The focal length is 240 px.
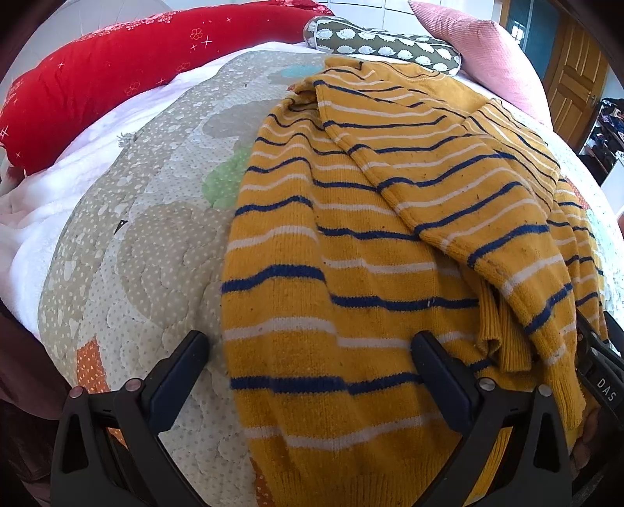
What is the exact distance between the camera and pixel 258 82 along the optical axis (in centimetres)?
28.4

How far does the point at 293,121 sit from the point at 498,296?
203 mm

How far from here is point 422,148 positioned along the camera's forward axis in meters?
0.166

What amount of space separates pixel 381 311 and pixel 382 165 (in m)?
0.103

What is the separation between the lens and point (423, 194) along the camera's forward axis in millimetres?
137

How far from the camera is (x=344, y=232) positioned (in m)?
0.127

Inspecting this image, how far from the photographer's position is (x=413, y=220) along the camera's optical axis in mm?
126

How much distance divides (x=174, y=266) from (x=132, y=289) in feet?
0.105

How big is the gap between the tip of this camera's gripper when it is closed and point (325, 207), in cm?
6.8

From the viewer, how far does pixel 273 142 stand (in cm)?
16.7

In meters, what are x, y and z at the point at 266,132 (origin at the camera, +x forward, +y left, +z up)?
(0.173, 0.036, 0.105)

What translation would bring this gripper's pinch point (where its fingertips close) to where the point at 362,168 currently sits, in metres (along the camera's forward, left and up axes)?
(0.025, -0.036, 0.099)

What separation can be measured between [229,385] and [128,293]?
0.083 m

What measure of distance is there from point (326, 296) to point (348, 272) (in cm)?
2.2

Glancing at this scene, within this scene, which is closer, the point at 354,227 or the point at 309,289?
the point at 309,289

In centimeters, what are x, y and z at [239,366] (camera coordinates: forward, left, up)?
(8.6, 2.8, -4.2)

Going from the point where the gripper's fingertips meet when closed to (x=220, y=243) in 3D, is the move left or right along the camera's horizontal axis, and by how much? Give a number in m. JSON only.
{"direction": "left", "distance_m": 0.052}

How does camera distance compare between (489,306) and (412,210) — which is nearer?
(489,306)

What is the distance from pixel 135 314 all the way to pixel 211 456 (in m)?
0.086

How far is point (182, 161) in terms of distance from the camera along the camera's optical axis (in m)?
0.180

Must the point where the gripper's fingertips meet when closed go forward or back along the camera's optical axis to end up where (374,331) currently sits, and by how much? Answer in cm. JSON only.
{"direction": "back", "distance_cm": 3.3}

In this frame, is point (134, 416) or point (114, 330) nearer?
point (134, 416)

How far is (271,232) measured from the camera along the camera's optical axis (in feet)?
0.361

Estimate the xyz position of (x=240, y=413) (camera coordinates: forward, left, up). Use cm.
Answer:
(7.7, 2.7, -5.9)

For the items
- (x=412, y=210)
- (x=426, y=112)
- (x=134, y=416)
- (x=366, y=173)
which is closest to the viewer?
(x=134, y=416)

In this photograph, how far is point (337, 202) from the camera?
5.58 inches

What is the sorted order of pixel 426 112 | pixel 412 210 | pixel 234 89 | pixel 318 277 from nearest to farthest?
pixel 318 277 < pixel 412 210 < pixel 426 112 < pixel 234 89
